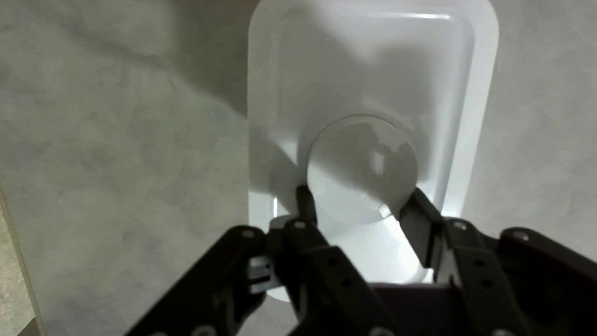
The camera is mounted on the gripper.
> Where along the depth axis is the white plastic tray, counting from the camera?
Approximately 15cm.
